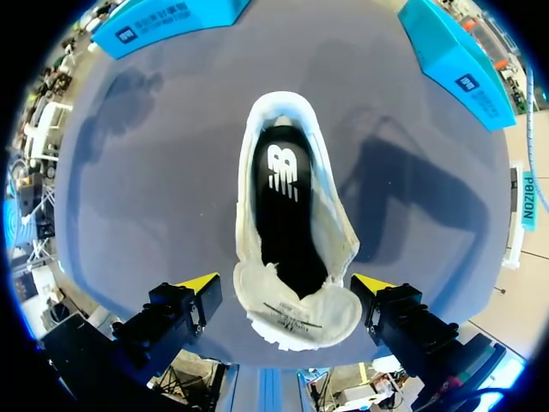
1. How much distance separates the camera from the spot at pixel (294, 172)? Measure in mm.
180
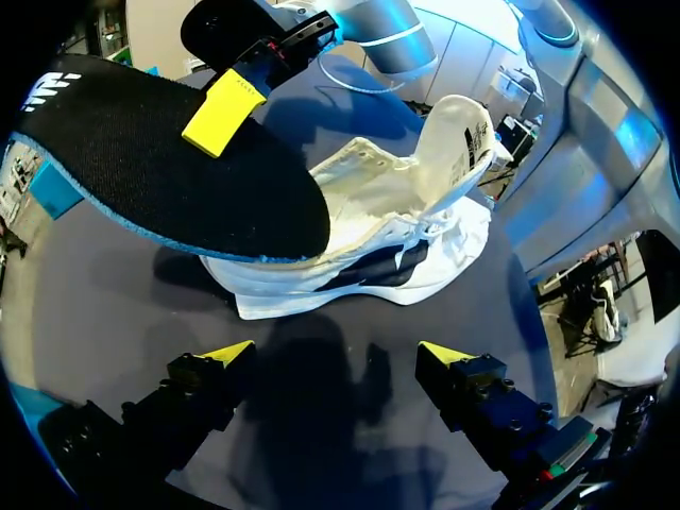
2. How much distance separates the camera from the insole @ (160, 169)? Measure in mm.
58
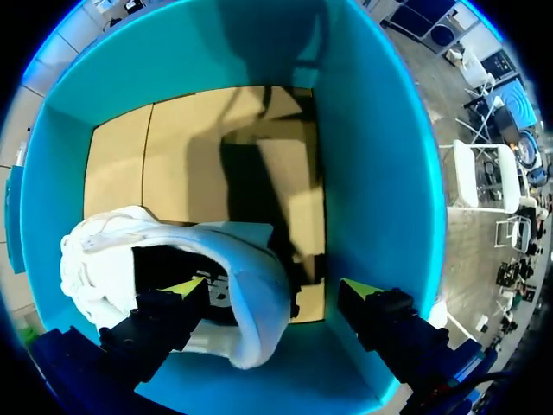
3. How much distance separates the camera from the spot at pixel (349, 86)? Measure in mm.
103
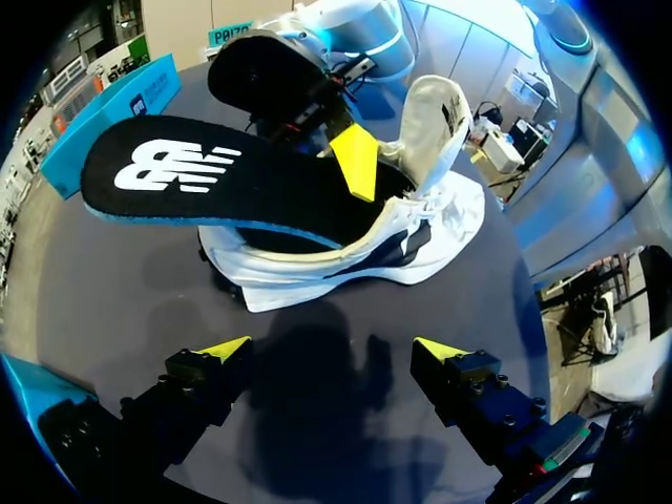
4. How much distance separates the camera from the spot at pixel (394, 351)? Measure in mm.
189
